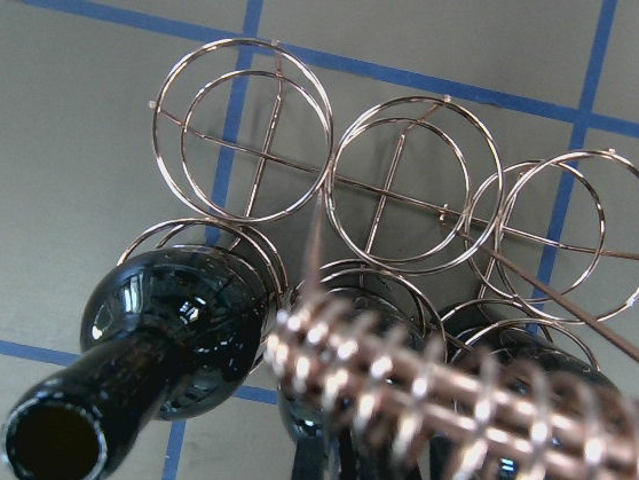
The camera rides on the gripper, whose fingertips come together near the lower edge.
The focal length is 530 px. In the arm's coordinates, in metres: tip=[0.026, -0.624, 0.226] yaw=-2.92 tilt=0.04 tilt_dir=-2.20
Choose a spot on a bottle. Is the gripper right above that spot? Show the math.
Bottle: pixel (174, 321)
Where the gripper would land: (344, 335)
Gap right in the image ≈ -0.069 m
Gap up in the image ≈ 0.041 m
Image right, in the arm's axes = (cos(yaw), sin(yaw)) = (cos(-2.92), sin(-2.92)) = (-0.976, -0.220)
Image up, in the arm's axes = (-sin(yaw), cos(yaw)) = (0.220, -0.976)
Move = gap right * image right + gap up * image up = -0.069 * (-0.976, -0.220) + 0.041 * (0.220, -0.976) = (0.076, -0.025) m
Target = tip + move = (0.026, -0.624) + (0.076, -0.025) = (0.102, -0.649) m
Distance to move = sqrt(0.076^2 + (-0.025)^2) = 0.080 m
Lined up (within 0.02 m)? 0.080 >= 0.02, so no
